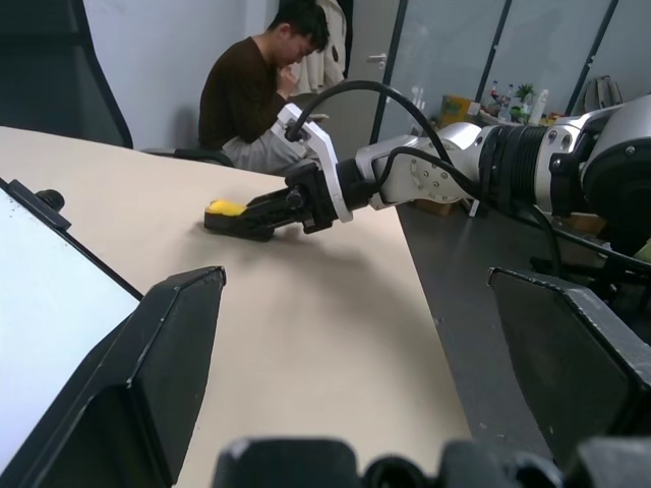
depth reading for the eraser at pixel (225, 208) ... 41 centimeters.
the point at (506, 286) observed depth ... 10 centimeters.
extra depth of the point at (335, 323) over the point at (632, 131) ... 7 centimeters.
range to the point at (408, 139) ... 35 centimeters.
